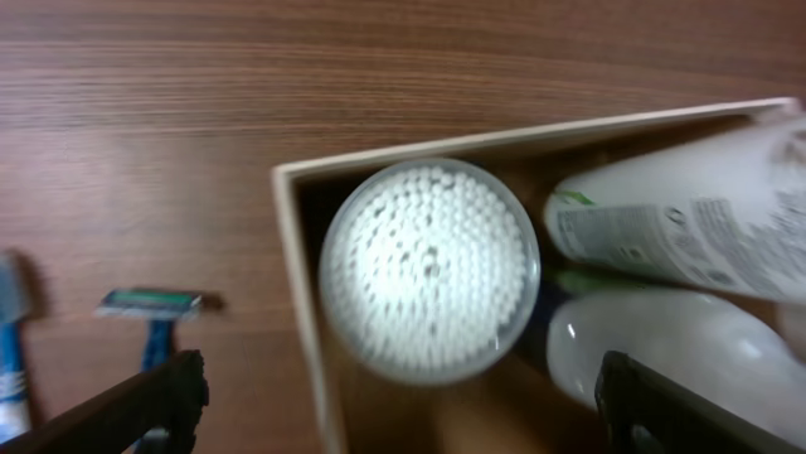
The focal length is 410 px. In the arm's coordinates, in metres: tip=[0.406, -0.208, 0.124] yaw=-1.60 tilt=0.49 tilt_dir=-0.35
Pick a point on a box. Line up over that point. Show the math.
Box: at (496, 414)
Where the gripper would land: (378, 325)
Gap right in the image ≈ 0.081 m
Gap up in the image ≈ -0.076 m
Image right, in the arm's axes = (cos(yaw), sin(yaw)) = (cos(-1.60), sin(-1.60)) = (-0.029, -1.000)
Image up, in the arm's axes = (-sin(yaw), cos(yaw)) = (1.000, -0.029)
Move = gap right × image right + gap up × image up = 0.081 × (-0.029, -1.000) + (-0.076) × (1.000, -0.029) = (-0.078, -0.079) m
Goal = tip + move = (0.406, -0.208) + (-0.078, -0.079) = (0.328, -0.287) m
Length of the move = √((-0.078)² + (-0.079)²) = 0.111 m
Already lined up (within 0.02 m)? 0.111 ≥ 0.02, so no
